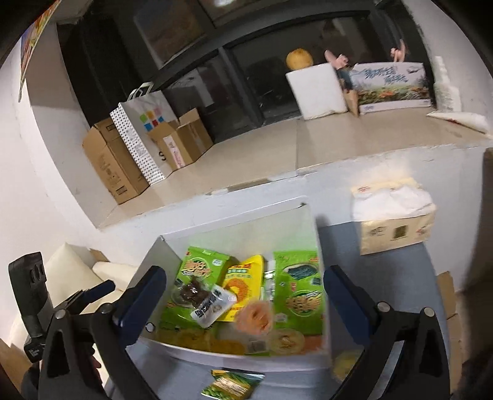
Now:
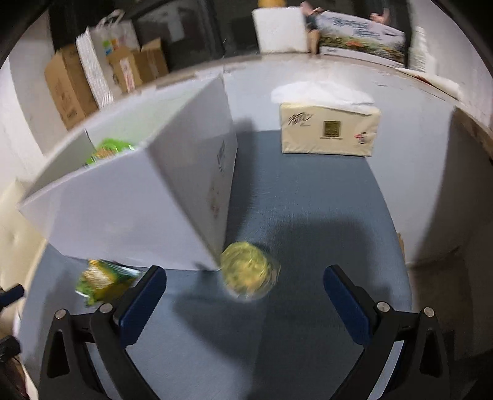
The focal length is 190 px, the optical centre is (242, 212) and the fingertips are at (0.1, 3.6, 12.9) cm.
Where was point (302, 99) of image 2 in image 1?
[379, 215]
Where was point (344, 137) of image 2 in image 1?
[408, 235]
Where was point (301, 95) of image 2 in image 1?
[379, 210]
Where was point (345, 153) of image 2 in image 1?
[408, 244]
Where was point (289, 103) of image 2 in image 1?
[369, 220]
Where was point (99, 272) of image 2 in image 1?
[231, 382]
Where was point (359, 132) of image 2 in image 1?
[420, 228]
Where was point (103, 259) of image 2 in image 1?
[225, 368]
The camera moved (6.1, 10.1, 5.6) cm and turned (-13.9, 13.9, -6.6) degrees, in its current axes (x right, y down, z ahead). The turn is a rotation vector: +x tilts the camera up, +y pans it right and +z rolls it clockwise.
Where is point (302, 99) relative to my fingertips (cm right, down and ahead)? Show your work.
In image 1: (379, 215)
Lens distortion: too large to triangulate
Depth ≈ 18.8 cm
Right of the camera ≈ 7.0 cm
Down from the camera ≈ -13.4 cm
Offset = (right, down, depth) − fingertips = (7.0, -13.4, 18.8) − (0.1, 3.6, 12.9) = (6.9, -17.0, 5.9) cm
Between the fingers? no
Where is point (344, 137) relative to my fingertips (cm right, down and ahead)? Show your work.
In image 1: (408, 235)
Lens distortion: too large to triangulate
Depth ≈ 21.0 cm
Right of the camera ≈ 13.3 cm
Down from the camera ≈ -9.9 cm
Offset = (right, down, depth) − fingertips = (13.3, -9.9, 21.0) − (0.1, 3.6, 12.9) = (13.2, -13.5, 8.1) cm
Between the fingers? no
